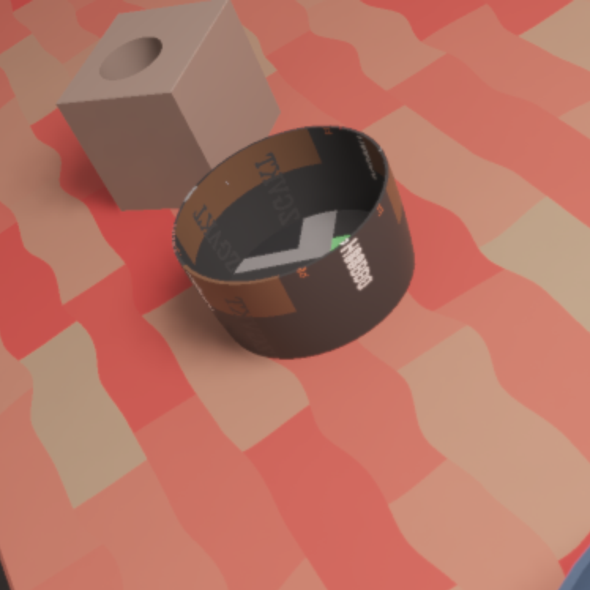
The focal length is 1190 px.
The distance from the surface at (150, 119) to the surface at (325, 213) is 8.9 cm.
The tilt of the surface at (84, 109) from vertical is 1°.
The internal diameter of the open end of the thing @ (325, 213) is 8.8 cm.
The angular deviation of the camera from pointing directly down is 51°.
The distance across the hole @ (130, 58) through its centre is 3.2 cm.
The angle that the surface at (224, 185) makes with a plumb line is 1°.
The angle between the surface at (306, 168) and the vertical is 3°.
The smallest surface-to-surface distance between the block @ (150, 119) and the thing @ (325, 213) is 3.6 cm.
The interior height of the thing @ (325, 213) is 4.3 cm.
